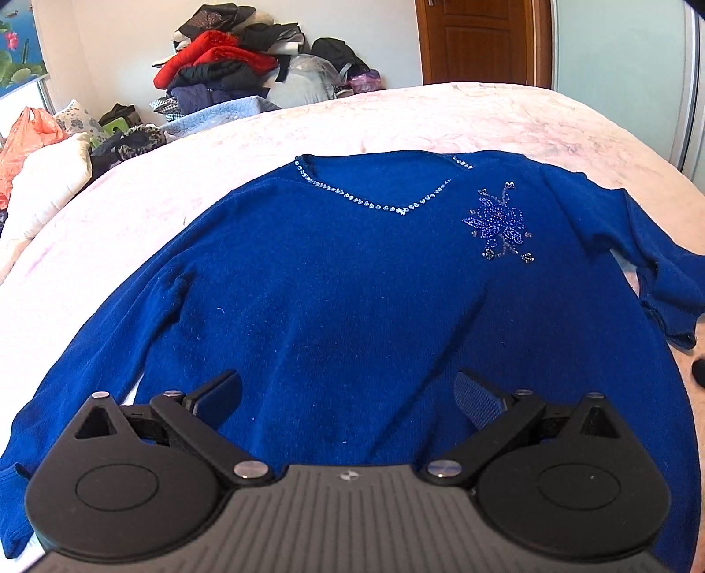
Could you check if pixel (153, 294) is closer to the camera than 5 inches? No
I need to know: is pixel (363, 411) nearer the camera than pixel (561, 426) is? No
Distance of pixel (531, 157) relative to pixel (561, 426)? Approximately 15.6 inches
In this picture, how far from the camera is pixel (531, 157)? Approximately 14.1 inches
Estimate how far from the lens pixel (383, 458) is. Approximately 5.8 inches
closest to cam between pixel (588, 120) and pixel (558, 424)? Pixel (558, 424)
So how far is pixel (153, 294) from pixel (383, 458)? Approximately 9.3 inches
